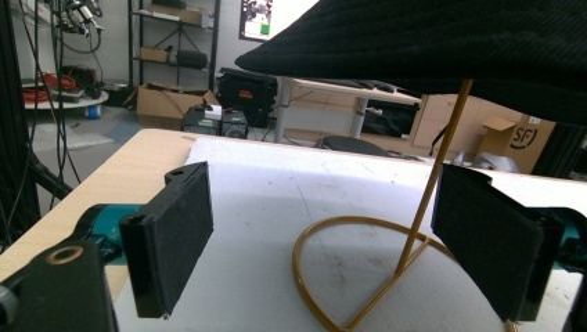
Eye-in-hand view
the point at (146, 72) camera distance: 2942mm
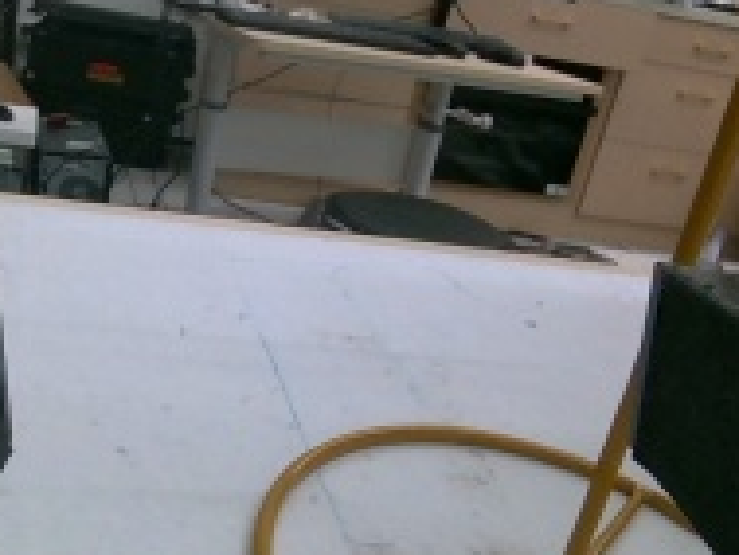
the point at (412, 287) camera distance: 469mm
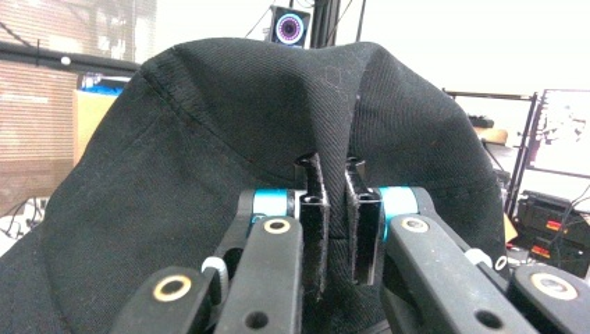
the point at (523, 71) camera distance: 2567mm
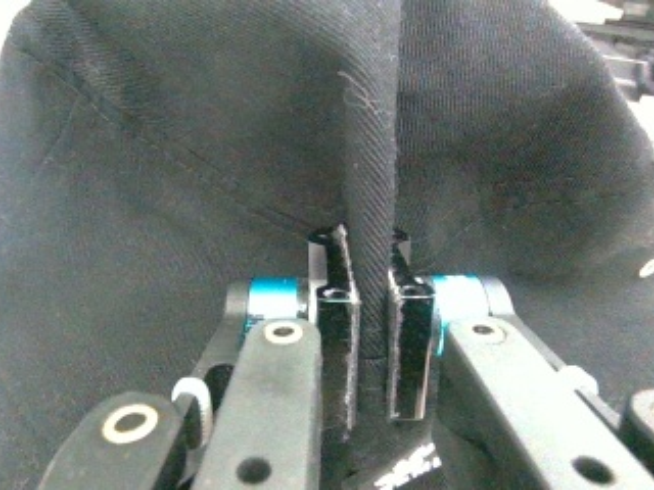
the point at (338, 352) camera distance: 84mm
